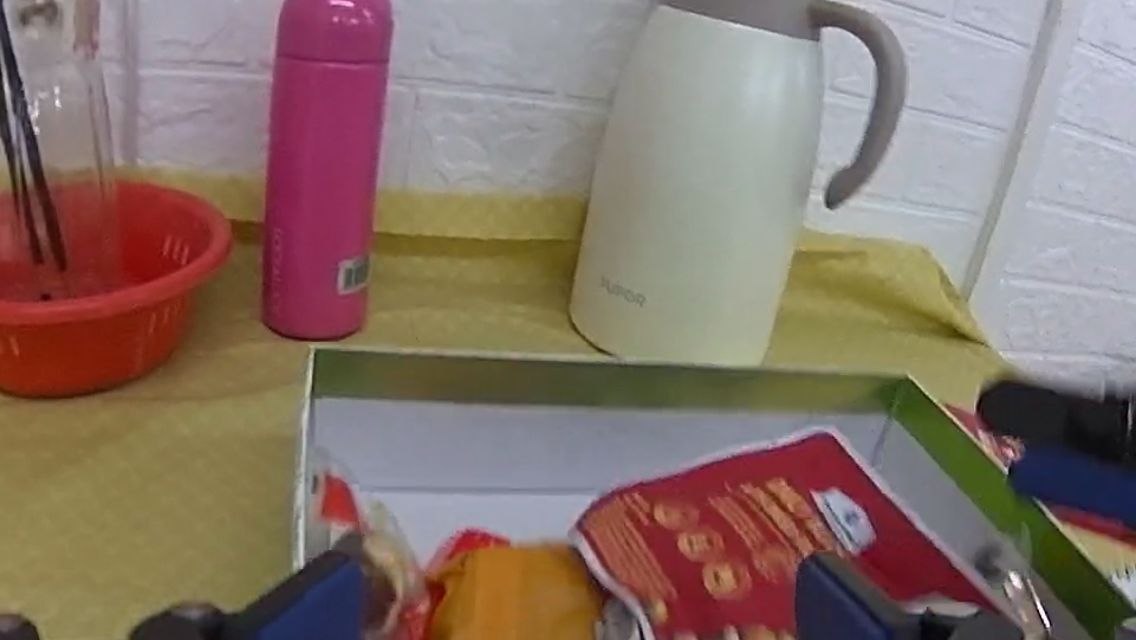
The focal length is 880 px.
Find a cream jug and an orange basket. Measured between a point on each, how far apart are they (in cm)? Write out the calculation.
Cream jug: at (729, 159), depth ≈ 48.7 cm
Orange basket: at (71, 314), depth ≈ 33.3 cm
Gap across the image ≈ 31.6 cm
Depth gap = 48.7 − 33.3 = 15.4 cm
Total distance = √(gap across the image² + depth gap²) = √(31.6² + 15.4²) = 35.2 cm
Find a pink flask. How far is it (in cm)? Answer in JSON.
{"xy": [328, 159], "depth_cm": 44.3}
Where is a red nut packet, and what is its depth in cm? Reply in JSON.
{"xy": [741, 573], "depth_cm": 27.3}
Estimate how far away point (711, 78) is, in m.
0.473
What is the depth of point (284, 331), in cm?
47.6
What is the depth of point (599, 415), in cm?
38.0
